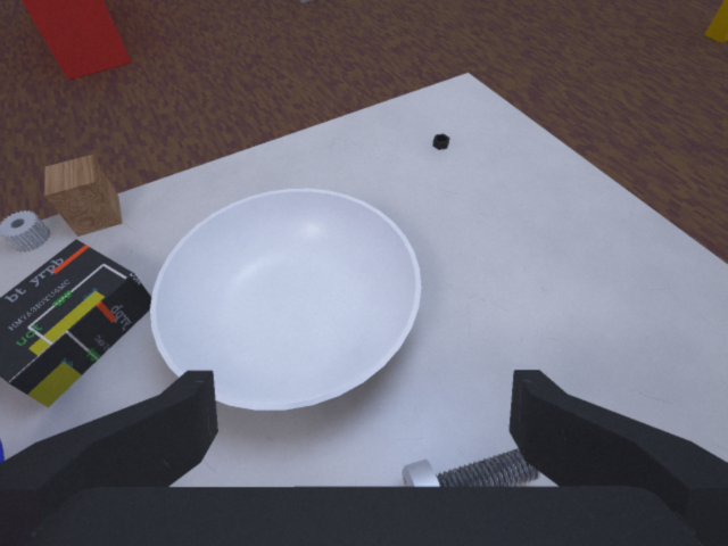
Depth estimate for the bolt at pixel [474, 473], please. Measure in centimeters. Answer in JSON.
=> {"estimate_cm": 21}
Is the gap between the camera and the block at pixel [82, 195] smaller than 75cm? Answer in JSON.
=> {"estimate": true}
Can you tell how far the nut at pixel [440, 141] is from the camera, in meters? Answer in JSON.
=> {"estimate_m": 0.39}
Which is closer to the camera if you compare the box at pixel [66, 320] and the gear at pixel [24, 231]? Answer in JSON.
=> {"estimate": "box"}
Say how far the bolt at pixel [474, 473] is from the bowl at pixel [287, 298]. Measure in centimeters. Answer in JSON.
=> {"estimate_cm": 15}
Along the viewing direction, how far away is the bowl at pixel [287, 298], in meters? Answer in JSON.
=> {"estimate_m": 0.29}
